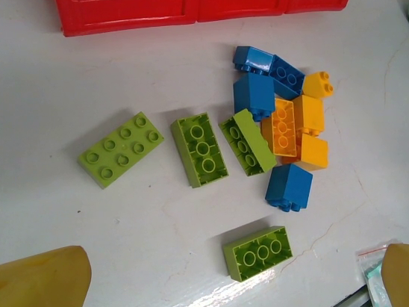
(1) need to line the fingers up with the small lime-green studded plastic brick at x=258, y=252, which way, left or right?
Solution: right
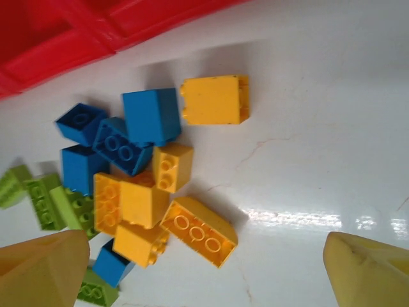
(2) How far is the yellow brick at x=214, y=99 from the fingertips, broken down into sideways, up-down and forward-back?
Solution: right by 0.005 m, then up by 0.030 m, then forward by 0.095 m
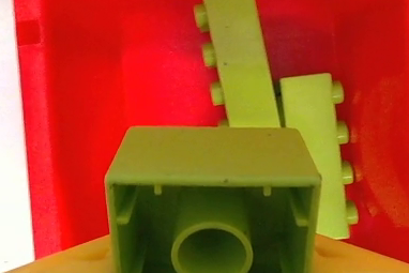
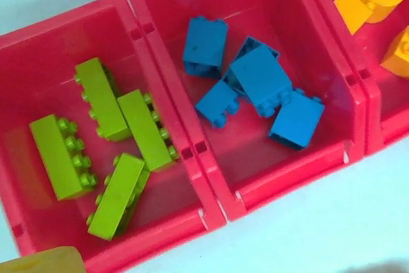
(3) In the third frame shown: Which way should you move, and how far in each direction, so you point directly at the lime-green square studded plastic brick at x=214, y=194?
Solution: right by 0.000 m, then up by 0.026 m
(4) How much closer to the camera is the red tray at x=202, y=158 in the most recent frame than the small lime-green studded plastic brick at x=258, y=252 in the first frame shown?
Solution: 0.055 m
